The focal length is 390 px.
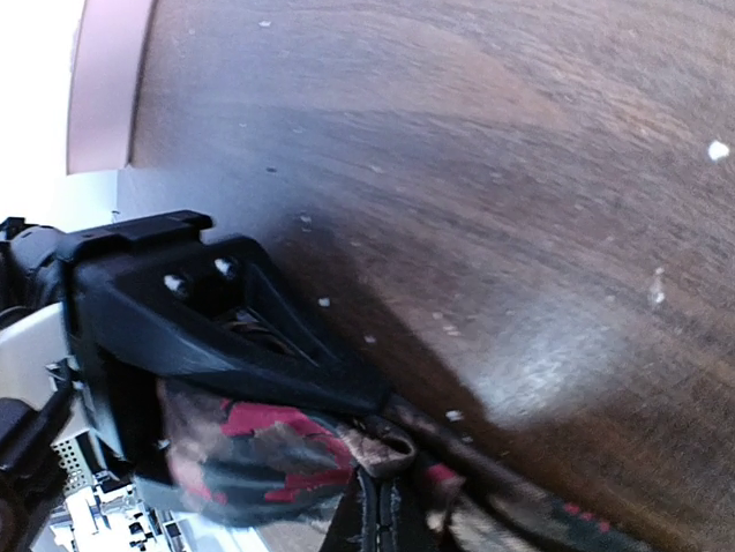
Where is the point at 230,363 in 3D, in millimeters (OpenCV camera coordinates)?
(-33, 21, 89)

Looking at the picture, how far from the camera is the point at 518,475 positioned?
0.248 ft

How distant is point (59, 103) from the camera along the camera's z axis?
450mm

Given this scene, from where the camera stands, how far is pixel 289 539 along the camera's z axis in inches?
7.08

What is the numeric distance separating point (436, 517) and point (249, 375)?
56 mm

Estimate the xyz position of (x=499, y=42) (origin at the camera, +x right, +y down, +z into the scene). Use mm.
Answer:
(27, -48, 67)

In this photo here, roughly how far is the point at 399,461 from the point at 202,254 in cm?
8.4

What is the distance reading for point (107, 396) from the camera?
0.099m

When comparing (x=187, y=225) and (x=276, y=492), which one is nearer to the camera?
(x=276, y=492)

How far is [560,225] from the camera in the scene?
0.065 meters

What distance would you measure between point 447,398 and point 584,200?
0.180 feet

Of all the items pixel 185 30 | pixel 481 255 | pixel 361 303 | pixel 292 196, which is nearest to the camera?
pixel 481 255

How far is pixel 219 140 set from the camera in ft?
0.575

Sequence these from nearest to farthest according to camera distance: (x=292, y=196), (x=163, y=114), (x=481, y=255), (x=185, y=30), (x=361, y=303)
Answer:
(x=481, y=255) < (x=361, y=303) < (x=292, y=196) < (x=185, y=30) < (x=163, y=114)

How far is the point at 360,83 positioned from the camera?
0.099 m

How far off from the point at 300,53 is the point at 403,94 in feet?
0.179

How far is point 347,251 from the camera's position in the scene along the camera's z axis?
0.111 meters

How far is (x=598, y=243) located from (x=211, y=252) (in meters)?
0.108

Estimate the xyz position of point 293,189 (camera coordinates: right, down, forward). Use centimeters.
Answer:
(-2.5, -2.9, 12.9)

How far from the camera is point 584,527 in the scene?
6.2 cm

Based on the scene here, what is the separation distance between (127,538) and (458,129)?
3877mm

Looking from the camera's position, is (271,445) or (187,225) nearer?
(271,445)
